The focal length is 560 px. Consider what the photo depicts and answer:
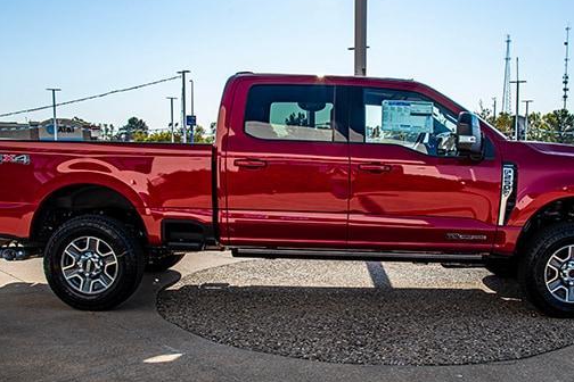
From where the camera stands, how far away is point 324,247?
506 centimetres

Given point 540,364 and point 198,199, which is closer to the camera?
point 540,364

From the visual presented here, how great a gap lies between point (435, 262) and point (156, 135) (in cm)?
3935

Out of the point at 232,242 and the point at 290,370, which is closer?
the point at 290,370

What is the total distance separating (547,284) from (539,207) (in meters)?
0.69

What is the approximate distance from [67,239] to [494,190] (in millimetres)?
3806

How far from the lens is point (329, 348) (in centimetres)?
417

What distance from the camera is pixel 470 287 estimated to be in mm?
6046

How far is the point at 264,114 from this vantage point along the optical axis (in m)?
5.08

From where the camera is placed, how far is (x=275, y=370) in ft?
12.3

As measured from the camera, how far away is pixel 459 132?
4.60m

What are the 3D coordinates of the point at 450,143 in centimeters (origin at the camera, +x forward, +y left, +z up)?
(488, -144, 42)

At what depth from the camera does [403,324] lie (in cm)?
474

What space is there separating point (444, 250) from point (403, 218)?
1.60ft

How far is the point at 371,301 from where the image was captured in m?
5.43

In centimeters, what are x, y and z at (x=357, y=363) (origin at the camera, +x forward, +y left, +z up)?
(388, -48, -119)

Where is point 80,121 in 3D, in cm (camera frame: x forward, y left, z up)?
(6574, 2396, 815)

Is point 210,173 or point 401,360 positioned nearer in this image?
point 401,360

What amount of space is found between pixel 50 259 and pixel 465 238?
12.1ft

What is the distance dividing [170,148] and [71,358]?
74.8 inches

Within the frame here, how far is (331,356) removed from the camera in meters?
4.01
